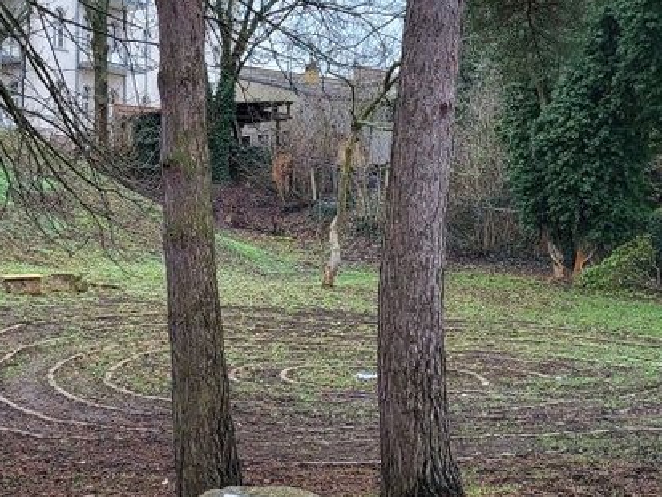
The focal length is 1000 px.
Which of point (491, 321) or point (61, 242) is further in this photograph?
point (61, 242)

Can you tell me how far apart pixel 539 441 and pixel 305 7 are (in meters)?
4.23

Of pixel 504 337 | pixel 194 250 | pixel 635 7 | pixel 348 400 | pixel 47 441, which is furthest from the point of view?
pixel 635 7

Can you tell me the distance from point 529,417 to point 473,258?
1663 centimetres

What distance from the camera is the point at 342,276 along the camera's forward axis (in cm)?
2311

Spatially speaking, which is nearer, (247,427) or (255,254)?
(247,427)

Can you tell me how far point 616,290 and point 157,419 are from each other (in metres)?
14.2

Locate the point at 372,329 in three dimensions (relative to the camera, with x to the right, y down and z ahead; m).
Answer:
(0.60, 1.23, 15.39)

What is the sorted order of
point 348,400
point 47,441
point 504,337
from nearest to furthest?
point 47,441
point 348,400
point 504,337

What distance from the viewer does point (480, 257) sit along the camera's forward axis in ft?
86.4

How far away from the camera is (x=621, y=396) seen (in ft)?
36.3

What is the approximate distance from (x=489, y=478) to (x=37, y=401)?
5159 mm

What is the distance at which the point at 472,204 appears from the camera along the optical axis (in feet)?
86.5

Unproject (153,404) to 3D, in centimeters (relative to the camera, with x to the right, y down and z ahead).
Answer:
(-183, 162, 1012)

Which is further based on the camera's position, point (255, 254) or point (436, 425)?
point (255, 254)

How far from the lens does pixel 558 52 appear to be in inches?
459

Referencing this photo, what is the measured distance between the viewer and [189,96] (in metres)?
5.40

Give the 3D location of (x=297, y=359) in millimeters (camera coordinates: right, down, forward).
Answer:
(-441, 1428, 12811)

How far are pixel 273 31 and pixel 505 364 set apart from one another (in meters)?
7.33

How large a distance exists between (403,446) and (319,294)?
13.6 metres

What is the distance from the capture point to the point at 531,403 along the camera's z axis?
10622 millimetres

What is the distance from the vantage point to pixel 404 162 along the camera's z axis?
19.4 ft

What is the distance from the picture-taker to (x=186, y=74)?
17.6 feet
